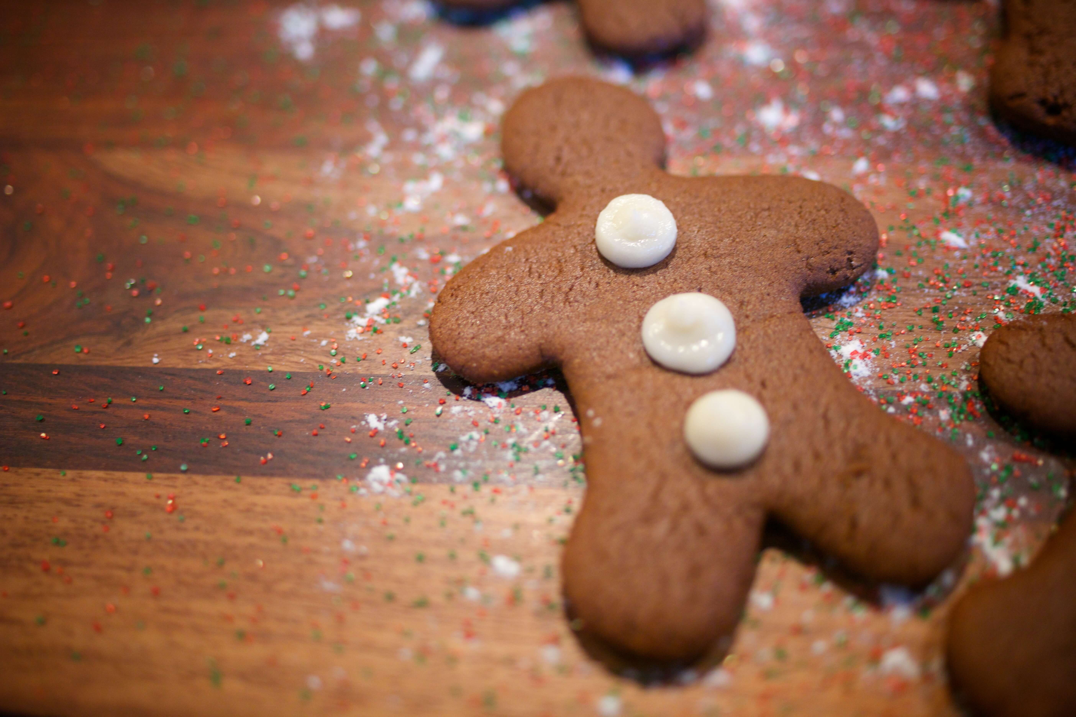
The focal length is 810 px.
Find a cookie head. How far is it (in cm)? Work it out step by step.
Location: (578, 138)
Opposite edges: (503, 144), (660, 129)
Size in the image = √((660 - 503)² + (144 - 129)²) = 158 px
Real size ≈ 3.0 cm
Depth = focal length · real size / size in the image = 810 · 3.0 / 158 = 15.4 cm
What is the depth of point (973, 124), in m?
0.162
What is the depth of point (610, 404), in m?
0.126
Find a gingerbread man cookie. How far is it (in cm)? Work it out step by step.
Location: (692, 375)
Opposite edges: (528, 91), (868, 577)
Size in the image = √((868 - 528)² + (577 - 91)²) = 593 px
Real size ≈ 9.2 cm
Depth = focal length · real size / size in the image = 810 · 9.2 / 593 = 12.6 cm
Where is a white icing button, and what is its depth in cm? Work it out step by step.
Location: (689, 332)
Opposite edges: (642, 329), (735, 335)
Size in the image = √((735 - 642)² + (335 - 329)²) = 93 px
Real size ≈ 1.4 cm
Depth = focal length · real size / size in the image = 810 · 1.4 / 93 = 12.2 cm
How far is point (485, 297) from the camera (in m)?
0.136
